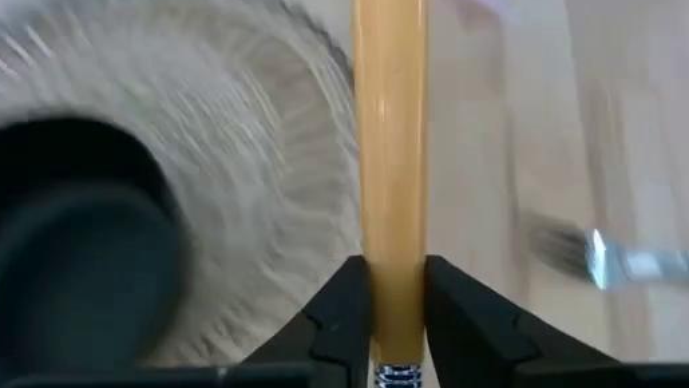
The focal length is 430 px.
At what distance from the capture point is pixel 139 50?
317 millimetres

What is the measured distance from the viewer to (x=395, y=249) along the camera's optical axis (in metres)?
0.10

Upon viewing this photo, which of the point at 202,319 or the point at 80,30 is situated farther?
the point at 80,30

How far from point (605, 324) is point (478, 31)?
208 mm

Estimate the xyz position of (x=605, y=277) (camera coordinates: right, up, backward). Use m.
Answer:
(0.140, -0.045, -0.228)

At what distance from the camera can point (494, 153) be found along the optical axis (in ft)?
0.87

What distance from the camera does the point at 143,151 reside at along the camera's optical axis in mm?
220

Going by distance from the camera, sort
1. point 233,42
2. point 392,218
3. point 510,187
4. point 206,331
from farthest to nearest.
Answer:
point 233,42
point 510,187
point 206,331
point 392,218

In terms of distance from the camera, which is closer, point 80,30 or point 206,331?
point 206,331

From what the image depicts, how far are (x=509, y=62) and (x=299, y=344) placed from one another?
283 mm

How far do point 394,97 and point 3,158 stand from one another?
0.24 metres

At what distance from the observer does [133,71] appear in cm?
30.9

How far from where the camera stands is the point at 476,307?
7.6cm

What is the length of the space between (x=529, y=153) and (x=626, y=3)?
15.4 cm

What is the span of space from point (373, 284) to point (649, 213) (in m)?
0.22

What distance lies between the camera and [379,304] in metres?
0.10

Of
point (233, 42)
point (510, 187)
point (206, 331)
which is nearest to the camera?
point (206, 331)

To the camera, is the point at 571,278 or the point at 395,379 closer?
the point at 395,379

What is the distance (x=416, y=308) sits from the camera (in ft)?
0.32

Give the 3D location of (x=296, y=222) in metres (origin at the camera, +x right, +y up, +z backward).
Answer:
(-0.028, -0.017, -0.251)

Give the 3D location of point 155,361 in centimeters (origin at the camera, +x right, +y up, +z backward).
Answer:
(-9.8, -8.7, -22.5)

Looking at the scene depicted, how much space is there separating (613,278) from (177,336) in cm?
23.4

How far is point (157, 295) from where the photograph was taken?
0.24 meters
